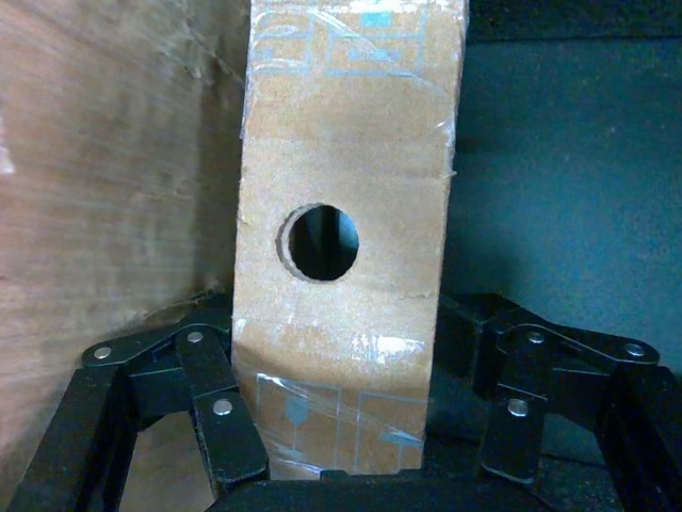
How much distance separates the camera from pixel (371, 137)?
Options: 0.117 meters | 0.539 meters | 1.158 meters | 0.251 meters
0.117 meters
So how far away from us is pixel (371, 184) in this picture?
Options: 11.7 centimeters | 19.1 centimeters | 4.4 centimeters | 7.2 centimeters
11.7 centimeters
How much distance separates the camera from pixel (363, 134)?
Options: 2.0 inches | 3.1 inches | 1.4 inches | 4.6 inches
4.6 inches
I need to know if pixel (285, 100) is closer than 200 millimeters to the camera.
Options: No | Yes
Yes
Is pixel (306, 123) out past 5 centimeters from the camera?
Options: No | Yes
Yes
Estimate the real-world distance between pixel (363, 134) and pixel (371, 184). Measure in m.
0.012 meters.
